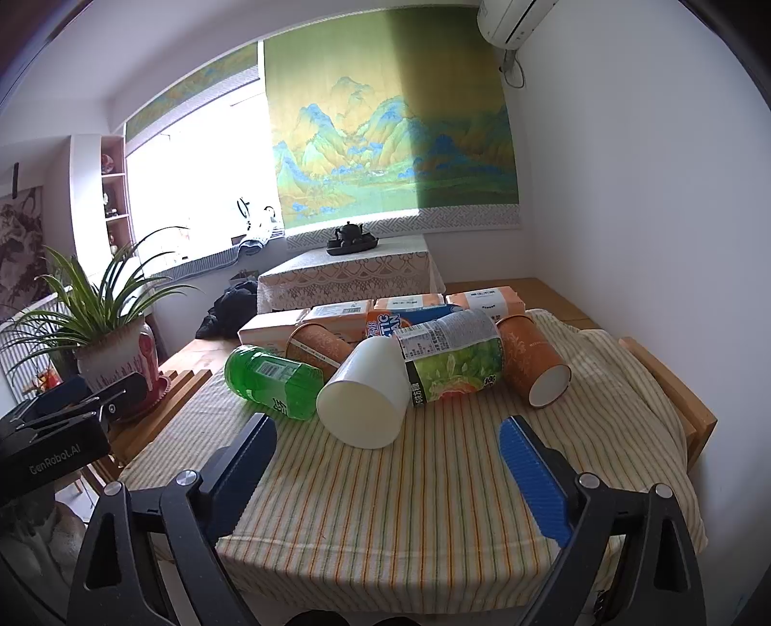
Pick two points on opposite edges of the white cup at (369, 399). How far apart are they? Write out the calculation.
Physical size ≈ 9.3 cm
Edges: (339, 438), (403, 358)
Size in pixels = √((403 - 339)² + (438 - 358)²) = 102 px
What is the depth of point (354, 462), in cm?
24.1
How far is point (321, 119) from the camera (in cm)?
143.1
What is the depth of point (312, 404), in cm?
29.8
